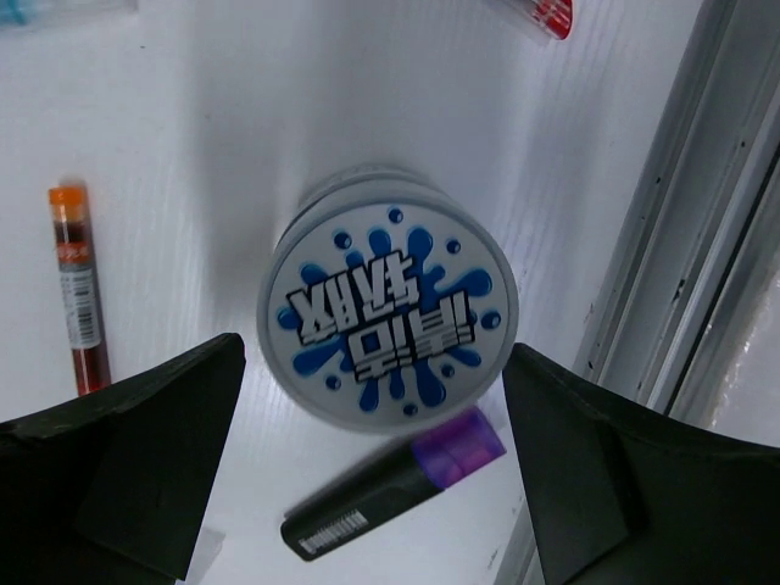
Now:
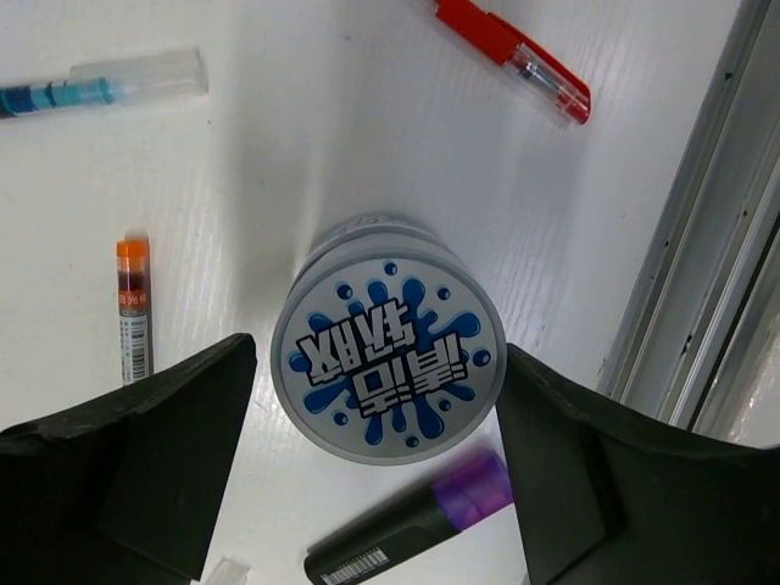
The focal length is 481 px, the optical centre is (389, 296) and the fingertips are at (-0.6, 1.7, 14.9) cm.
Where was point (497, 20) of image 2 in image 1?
out of view
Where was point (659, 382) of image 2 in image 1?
[651, 329]
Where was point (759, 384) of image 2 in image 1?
[755, 327]
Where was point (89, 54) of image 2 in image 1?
out of view
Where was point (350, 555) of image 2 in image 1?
[328, 518]
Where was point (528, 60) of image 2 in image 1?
out of view
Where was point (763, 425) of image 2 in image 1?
[760, 371]
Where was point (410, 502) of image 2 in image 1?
[389, 462]
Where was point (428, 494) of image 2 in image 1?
[407, 453]
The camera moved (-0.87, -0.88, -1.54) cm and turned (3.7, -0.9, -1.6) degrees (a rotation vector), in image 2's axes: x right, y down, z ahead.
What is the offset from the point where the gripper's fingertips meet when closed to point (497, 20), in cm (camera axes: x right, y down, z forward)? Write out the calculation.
In image 1: out of view, so can't triangulate
Estimated depth ≈ 16.5 cm
Right of the camera ≈ 3.8 cm
Down from the camera ≈ -9.6 cm
From the fingertips = (right, down, depth) − fingertips = (3.8, -9.6, 16.5) − (-0.6, 1.7, 14.9) = (4.4, -11.3, 1.6) cm
Between the fingers? no
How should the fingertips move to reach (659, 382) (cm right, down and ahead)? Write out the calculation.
In image 1: (651, 329)
Lens distortion: small
Without the rotation = (651, 329) rotated by (-3.7, 0.9, 1.6) degrees = (661, 368)
Shift in y = 368 − 382 = -14 px
Pixels from centre = 368 − 296 = 72 px
Depth = (focal length × move down − pixels from centre × move ahead) ÷ shift = (481 × (-0.88) − 72 × (-1.54)) ÷ (-14) = (-423.28 − (-110.88)) ÷ (-14) = -312.4 ÷ (-14) = 22.3 cm
Right of the camera ≈ 12.7 cm
Down from the camera ≈ 4.0 cm
From the fingertips = (right, down, depth) − fingertips = (12.7, 4.0, 22.3) − (-0.6, 1.7, 14.9) = (13.3, 2.3, 7.4) cm
Between the fingers? no
